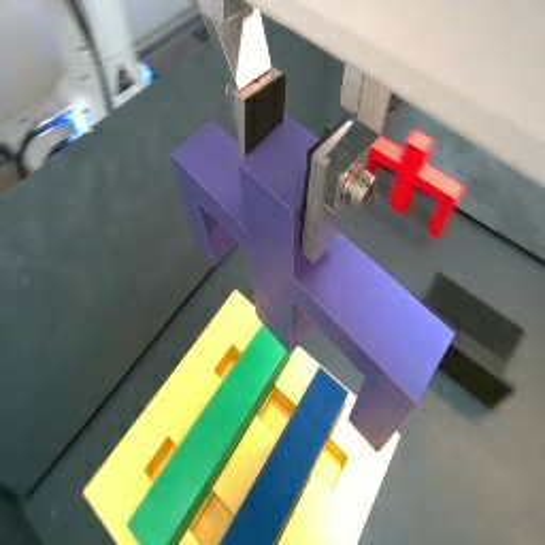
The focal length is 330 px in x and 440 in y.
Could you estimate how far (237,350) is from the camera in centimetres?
39.6

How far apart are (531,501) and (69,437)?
0.529 meters

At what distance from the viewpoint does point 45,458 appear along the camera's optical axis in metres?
0.376

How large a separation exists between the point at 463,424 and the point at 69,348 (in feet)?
1.576

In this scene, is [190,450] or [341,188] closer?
[341,188]

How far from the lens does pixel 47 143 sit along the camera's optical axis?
60.3 cm

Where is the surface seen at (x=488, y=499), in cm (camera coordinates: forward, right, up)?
(37.0, 24.9, -18.9)

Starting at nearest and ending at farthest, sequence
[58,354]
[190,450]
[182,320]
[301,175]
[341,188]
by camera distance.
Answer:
[341,188], [301,175], [190,450], [58,354], [182,320]

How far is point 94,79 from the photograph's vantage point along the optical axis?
0.505m

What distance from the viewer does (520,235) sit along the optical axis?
0.526 meters

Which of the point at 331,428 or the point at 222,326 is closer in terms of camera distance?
the point at 331,428

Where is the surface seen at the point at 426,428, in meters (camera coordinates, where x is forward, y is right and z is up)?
(0.404, 0.196, -0.141)

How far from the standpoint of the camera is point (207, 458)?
0.311 m

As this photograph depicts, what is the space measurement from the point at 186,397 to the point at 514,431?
394 millimetres

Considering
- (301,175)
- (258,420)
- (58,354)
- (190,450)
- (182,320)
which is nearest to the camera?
(301,175)

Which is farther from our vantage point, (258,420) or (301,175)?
(258,420)

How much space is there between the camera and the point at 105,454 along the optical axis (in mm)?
392

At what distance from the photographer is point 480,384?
15.87 inches

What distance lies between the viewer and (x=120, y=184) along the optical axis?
1.394 feet

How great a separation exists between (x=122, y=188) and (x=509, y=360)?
0.534m

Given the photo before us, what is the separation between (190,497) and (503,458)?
0.359 meters

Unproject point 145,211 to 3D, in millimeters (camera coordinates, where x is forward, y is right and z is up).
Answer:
(444, -161, 63)

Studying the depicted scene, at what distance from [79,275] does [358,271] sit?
358 millimetres
